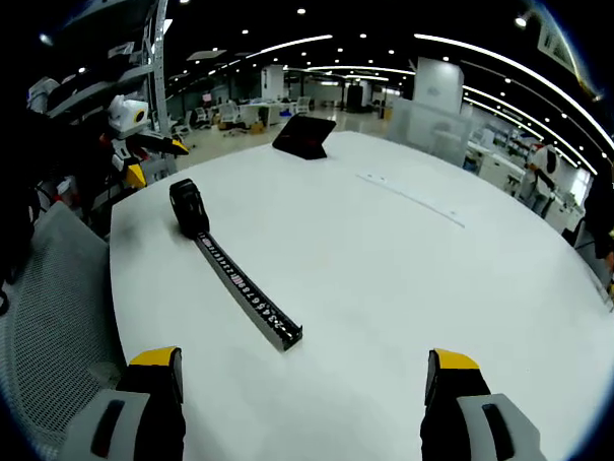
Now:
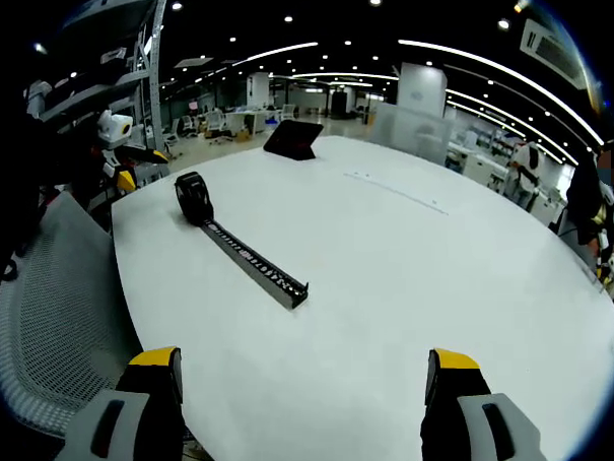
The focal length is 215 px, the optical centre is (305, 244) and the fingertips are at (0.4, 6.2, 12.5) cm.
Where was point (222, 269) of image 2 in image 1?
[214, 287]
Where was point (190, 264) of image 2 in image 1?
[182, 279]
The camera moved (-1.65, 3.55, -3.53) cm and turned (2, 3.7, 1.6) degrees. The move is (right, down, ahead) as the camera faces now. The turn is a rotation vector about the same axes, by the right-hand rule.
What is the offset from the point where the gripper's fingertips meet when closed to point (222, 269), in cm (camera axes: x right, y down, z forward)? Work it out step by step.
Match in image 1: (214, 287)
Lens distortion: too large to triangulate
Estimated depth ≈ 25.4 cm
Right of the camera ≈ -10.3 cm
Down from the camera ≈ 3.1 cm
From the fingertips = (right, down, depth) − fingertips = (-10.3, 3.1, 25.4) − (0.4, 6.2, 12.5) = (-10.7, -3.1, 12.9) cm
If I closed now, would that point be between the fingertips? no
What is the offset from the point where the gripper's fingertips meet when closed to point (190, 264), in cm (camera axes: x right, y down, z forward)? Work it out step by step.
Match in image 1: (182, 279)
Lens distortion: too large to triangulate
Estimated depth ≈ 25.9 cm
Right of the camera ≈ -15.4 cm
Down from the camera ≈ 2.7 cm
From the fingertips = (right, down, depth) − fingertips = (-15.4, 2.7, 25.9) − (0.4, 6.2, 12.5) = (-15.8, -3.5, 13.4) cm
If I closed now, would that point be between the fingertips? no
